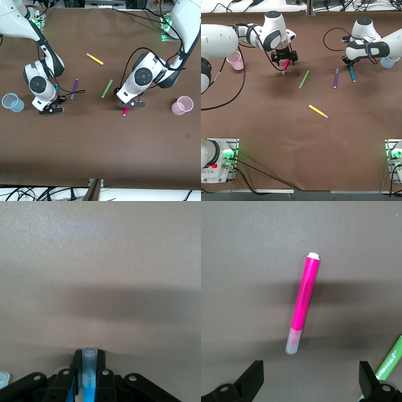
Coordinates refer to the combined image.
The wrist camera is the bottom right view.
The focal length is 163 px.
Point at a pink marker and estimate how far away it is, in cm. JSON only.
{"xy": [302, 303], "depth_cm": 19.4}
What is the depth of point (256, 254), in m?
0.19
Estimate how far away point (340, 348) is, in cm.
22.3
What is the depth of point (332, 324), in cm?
21.3
